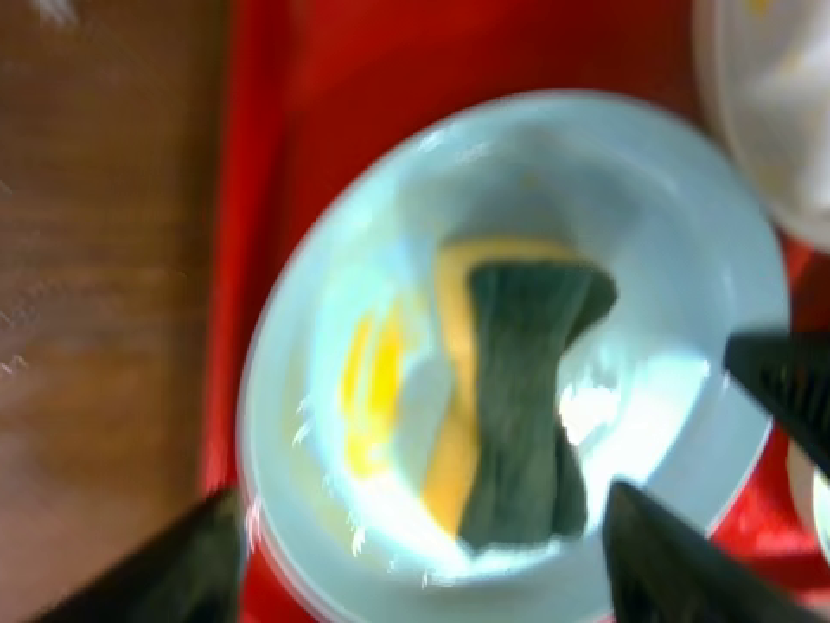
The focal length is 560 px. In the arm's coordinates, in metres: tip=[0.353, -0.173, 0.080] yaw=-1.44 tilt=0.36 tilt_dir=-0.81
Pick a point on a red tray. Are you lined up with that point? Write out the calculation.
Red tray: at (355, 70)
Going straight down, the gripper lands at: (346, 358)
Error right in the picture ≈ 0.005 m
Error up in the picture ≈ 0.083 m
Picture right, in the arm's axes = (cos(yaw), sin(yaw)) = (cos(-1.44), sin(-1.44)) = (0.130, -0.991)
Picture up, in the arm's axes = (-sin(yaw), cos(yaw)) = (0.991, 0.130)
Move = error right × picture right + error up × picture up = 0.005 × (0.130, -0.991) + 0.083 × (0.991, 0.130) = (0.083, 0.006) m
Target = tip + move = (0.353, -0.173) + (0.083, 0.006) = (0.436, -0.167) m
Length of the move = √(0.083² + 0.006²) = 0.083 m
Lined up (within 0.02 m)? 0.083 ≥ 0.02, so no
